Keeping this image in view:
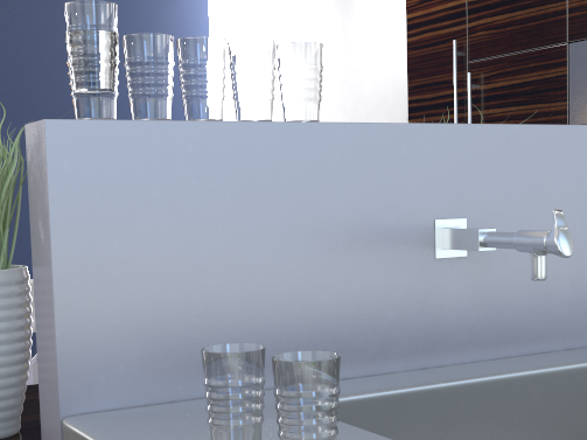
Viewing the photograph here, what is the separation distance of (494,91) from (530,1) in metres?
0.53

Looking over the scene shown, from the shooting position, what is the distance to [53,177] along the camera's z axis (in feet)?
4.46

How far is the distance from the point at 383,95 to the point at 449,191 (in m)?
5.17

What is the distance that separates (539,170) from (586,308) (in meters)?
0.27

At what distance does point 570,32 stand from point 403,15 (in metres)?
1.57

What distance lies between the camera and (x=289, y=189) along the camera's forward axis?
1528mm

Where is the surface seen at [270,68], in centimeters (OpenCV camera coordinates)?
(-3, -22, 153)

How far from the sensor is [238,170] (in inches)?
58.6

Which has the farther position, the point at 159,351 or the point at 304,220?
the point at 304,220

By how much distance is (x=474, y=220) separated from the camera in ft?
5.55

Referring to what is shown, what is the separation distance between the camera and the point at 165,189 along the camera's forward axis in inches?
56.5

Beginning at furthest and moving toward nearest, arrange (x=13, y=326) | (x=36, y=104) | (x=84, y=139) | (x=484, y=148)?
1. (x=36, y=104)
2. (x=484, y=148)
3. (x=13, y=326)
4. (x=84, y=139)

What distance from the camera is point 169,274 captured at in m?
1.44

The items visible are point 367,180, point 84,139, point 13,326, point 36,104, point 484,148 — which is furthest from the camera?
point 36,104

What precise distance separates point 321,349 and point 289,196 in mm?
236

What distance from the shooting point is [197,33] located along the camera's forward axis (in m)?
8.36

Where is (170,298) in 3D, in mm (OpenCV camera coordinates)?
(-170, 109, 1440)

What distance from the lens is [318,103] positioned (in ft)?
5.17

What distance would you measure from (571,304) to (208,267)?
0.69 meters

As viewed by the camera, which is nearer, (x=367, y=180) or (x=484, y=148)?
(x=367, y=180)

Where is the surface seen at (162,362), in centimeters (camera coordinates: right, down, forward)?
(-18, 20, 143)

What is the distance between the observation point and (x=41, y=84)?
25.5ft

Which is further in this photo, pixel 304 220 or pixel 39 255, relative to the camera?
pixel 304 220
